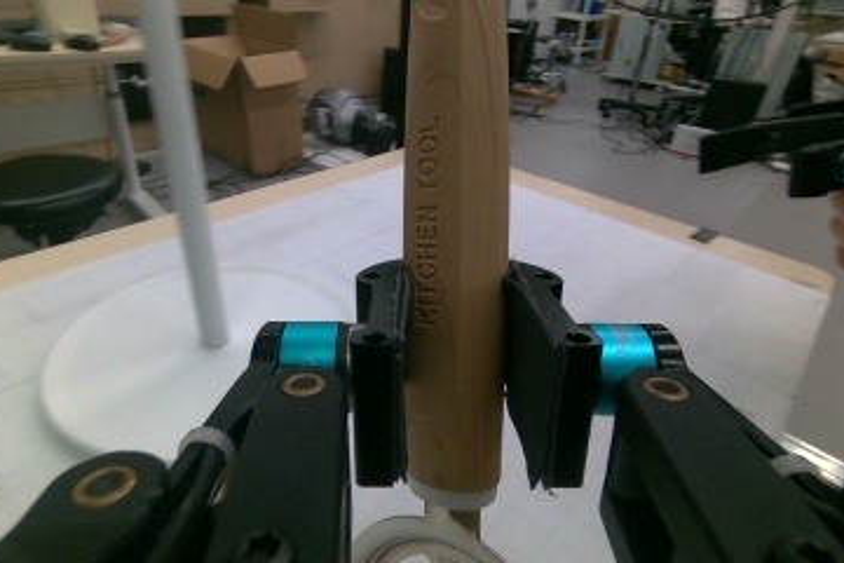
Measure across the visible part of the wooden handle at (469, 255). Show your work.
Physical size ~ 2.0 cm
Edge pixels: (404, 255), (507, 255)
Apparent size = 507 - 404 = 103 px
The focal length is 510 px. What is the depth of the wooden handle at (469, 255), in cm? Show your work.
Depth = focal length * physical size / apparent size = 510 * 2.0 / 103 = 9.9 cm
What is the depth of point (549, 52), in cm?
436.8
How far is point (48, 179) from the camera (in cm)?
112.9
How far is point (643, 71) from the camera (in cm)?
372.1
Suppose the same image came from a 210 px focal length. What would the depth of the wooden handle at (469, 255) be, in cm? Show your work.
Depth = focal length * physical size / apparent size = 210 * 2.0 / 103 = 4.1 cm
